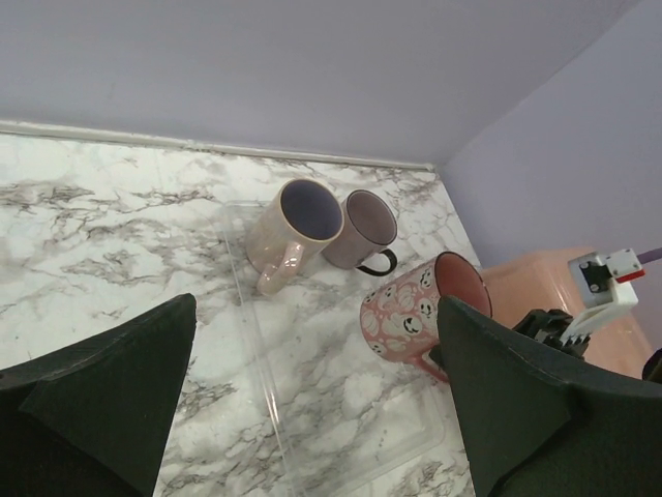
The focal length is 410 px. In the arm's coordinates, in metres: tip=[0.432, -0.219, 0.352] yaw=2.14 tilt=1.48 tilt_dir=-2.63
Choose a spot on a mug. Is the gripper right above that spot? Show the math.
Mug: at (302, 220)
Where the gripper would land: (144, 439)
Gap right in the picture ≈ 0.107 m
Gap up in the picture ≈ 0.246 m
Picture right, in the arm's axes = (cos(yaw), sin(yaw)) = (cos(2.14), sin(2.14)) = (-0.539, 0.842)
Picture up, in the arm's axes = (-sin(yaw), cos(yaw)) = (-0.842, -0.539)
Move = gap right × picture right + gap up × picture up = 0.107 × (-0.539, 0.842) + 0.246 × (-0.842, -0.539) = (-0.265, -0.043) m
Target = tip + move = (0.432, -0.219) + (-0.265, -0.043) = (0.167, -0.262) m
Distance to move = √((-0.265)² + (-0.043)²) = 0.268 m
Lined up (within 0.02 m)? 0.268 ≥ 0.02, so no
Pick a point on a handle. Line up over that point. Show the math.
Handle: at (274, 279)
Where the gripper would land: (144, 439)
Gap right in the picture ≈ 0.084 m
Gap up in the picture ≈ 0.163 m
Picture right, in the arm's axes = (cos(yaw), sin(yaw)) = (cos(2.14), sin(2.14)) = (-0.539, 0.842)
Picture up, in the arm's axes = (-sin(yaw), cos(yaw)) = (-0.842, -0.539)
Move = gap right × picture right + gap up × picture up = 0.084 × (-0.539, 0.842) + 0.163 × (-0.842, -0.539) = (-0.183, -0.017) m
Target = tip + move = (0.432, -0.219) + (-0.183, -0.017) = (0.249, -0.236) m
Distance to move = √((-0.183)² + (-0.017)²) = 0.184 m
Lined up to begin with (within 0.02 m)? 0.184 ≥ 0.02, so no
